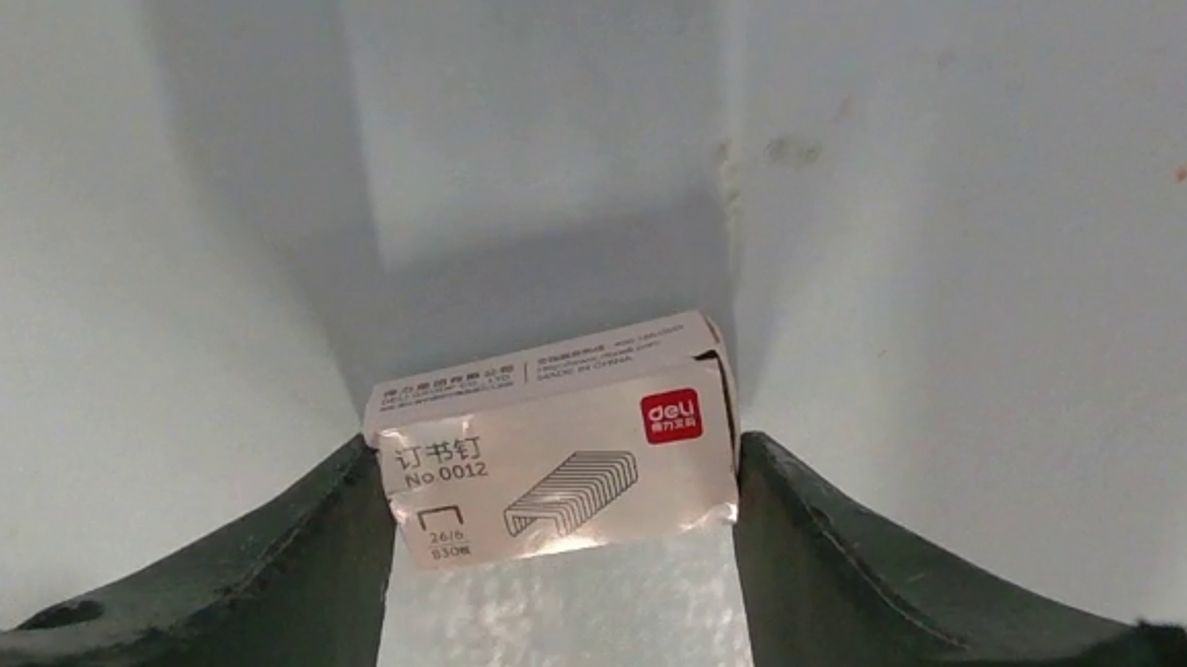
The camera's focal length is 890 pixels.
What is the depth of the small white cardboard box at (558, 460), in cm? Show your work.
Actual span ≈ 3.3 cm
Edge pixels: (535, 349), (578, 549)
Span in the image = sqrt((578 - 535)^2 + (549 - 349)^2) = 205 px
Distance = focal length * actual span / span in the image = 890 * 3.3 / 205 = 14.3 cm
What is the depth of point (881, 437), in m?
0.162
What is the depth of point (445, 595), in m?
0.172
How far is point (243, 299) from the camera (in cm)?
14.0
